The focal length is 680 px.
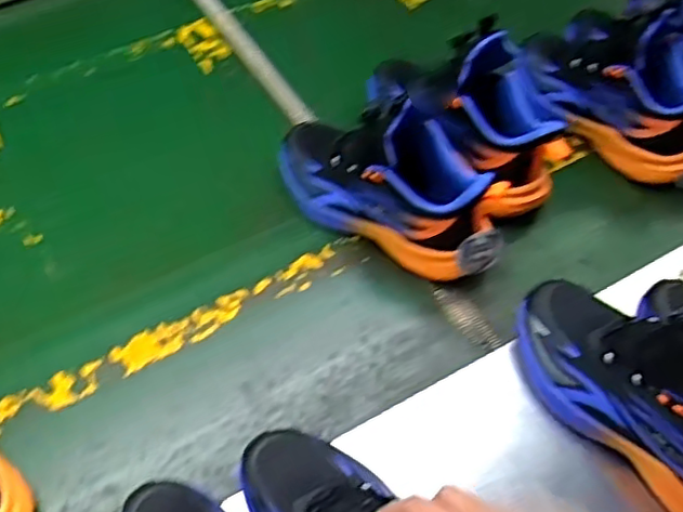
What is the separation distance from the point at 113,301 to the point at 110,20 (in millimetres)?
505

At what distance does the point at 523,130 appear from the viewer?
0.698m

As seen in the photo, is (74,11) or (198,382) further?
(74,11)

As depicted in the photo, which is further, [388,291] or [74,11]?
[74,11]

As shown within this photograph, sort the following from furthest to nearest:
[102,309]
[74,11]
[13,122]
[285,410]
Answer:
[74,11] > [13,122] > [102,309] > [285,410]

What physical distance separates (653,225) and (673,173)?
0.193ft

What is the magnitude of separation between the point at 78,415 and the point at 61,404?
19mm

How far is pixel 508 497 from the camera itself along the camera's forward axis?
529 mm

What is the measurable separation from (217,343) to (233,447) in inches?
4.03

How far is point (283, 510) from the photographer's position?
18.14 inches

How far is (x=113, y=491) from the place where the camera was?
545mm

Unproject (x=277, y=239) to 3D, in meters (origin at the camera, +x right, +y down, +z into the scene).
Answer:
(-0.068, -0.017, 0.721)

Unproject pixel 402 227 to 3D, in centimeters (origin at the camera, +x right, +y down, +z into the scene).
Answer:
(5.7, -2.6, 65.1)

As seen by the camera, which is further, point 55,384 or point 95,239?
point 95,239

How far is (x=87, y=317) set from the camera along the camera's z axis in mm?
666

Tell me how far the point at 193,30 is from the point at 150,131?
186 mm

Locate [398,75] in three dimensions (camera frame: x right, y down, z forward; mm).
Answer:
(65, -208, 797)

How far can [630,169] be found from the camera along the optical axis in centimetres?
76.0

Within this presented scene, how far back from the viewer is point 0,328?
645mm

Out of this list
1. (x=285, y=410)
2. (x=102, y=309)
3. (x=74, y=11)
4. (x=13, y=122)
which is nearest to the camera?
(x=285, y=410)

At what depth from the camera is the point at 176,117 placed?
839 millimetres

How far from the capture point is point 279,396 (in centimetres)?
59.9

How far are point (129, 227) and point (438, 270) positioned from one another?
33.2 cm
